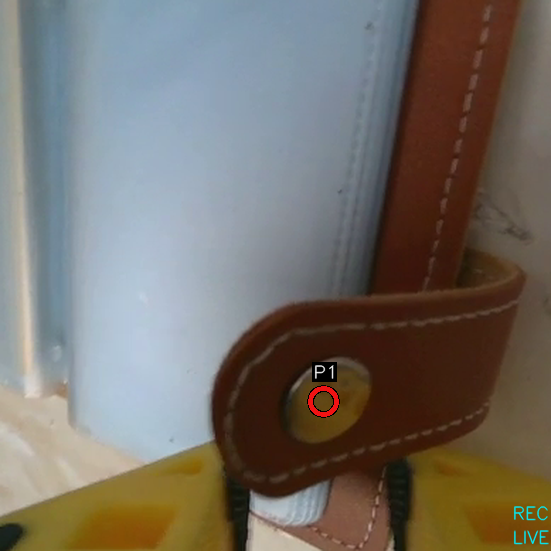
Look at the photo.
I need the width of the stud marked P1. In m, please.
0.011m
